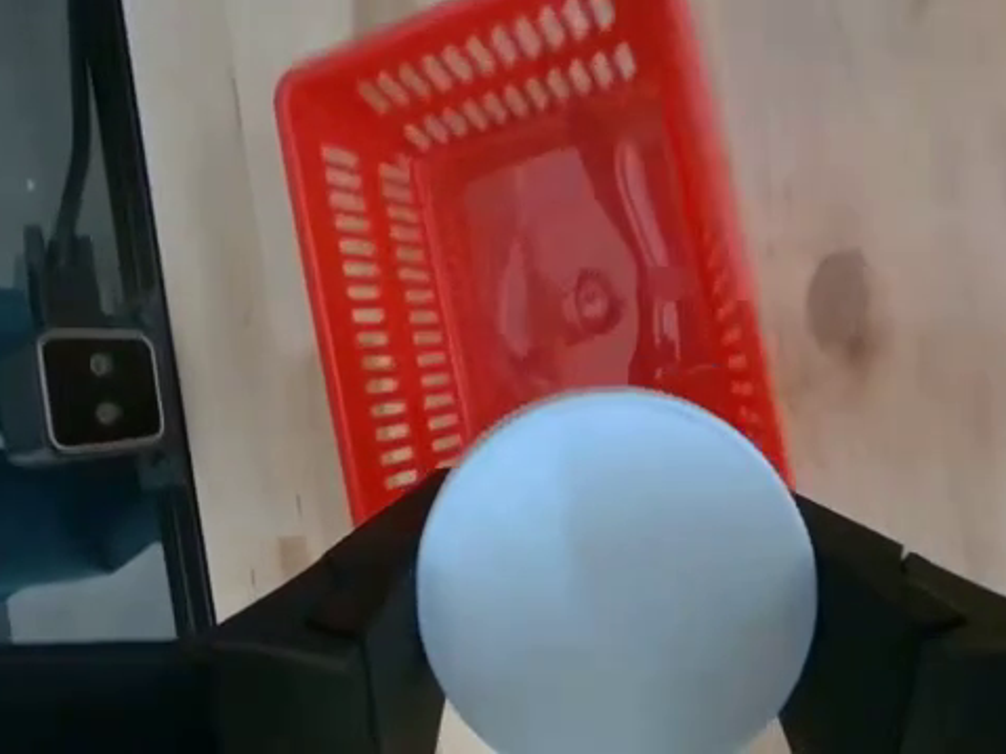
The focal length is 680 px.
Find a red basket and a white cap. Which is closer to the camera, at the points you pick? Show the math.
Red basket: pixel (519, 236), depth ~ 22.2 cm
White cap: pixel (618, 572), depth ~ 7.5 cm
Depths: 7.5 < 22.2
Answer: white cap
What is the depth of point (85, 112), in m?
0.282
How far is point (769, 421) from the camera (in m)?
0.167
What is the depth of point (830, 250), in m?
0.196
